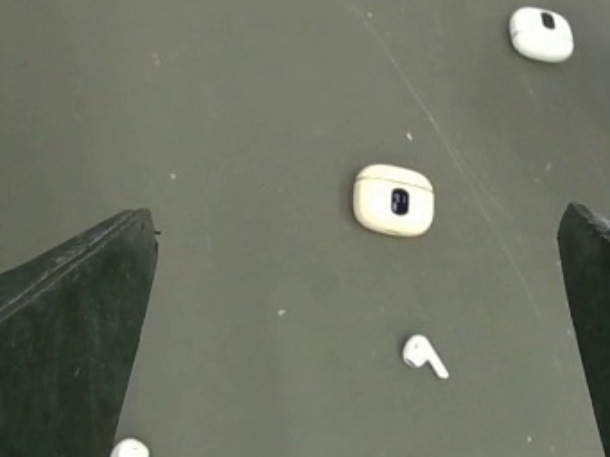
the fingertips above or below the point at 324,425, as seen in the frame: above
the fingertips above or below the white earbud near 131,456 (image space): above
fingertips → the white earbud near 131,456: 26.5 centimetres
